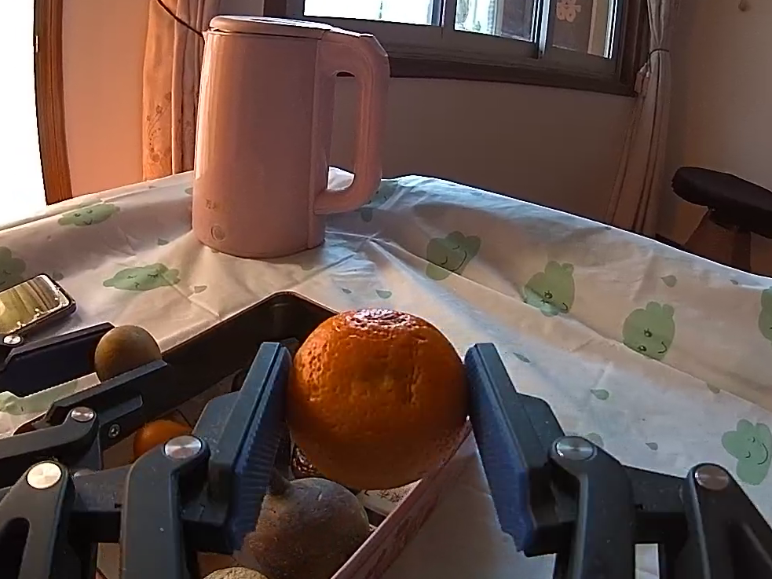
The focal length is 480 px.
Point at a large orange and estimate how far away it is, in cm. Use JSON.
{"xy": [378, 395], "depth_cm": 9.9}
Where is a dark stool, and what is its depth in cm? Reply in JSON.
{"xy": [741, 207], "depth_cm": 147.0}
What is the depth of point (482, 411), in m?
0.097
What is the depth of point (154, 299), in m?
0.353
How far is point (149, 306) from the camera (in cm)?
34.3
